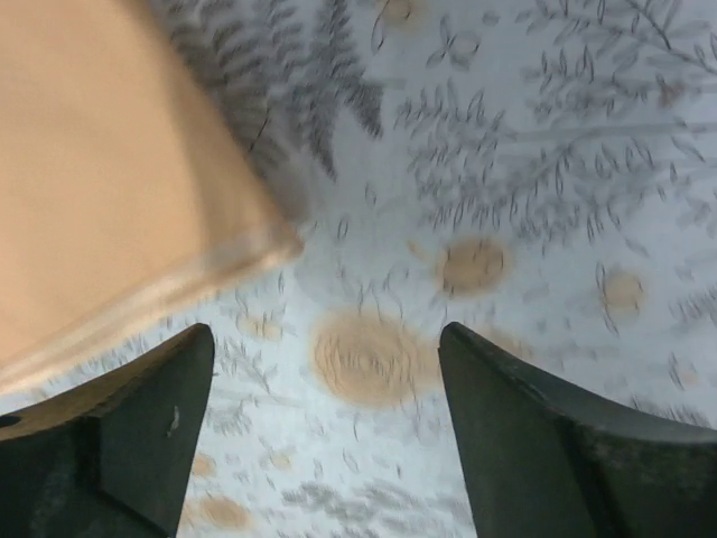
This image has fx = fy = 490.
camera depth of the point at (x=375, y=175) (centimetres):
15.1
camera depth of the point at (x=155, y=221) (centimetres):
17.2
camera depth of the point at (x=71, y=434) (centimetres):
6.7
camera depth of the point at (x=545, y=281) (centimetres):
15.7
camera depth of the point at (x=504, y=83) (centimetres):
13.2
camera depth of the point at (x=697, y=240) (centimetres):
14.2
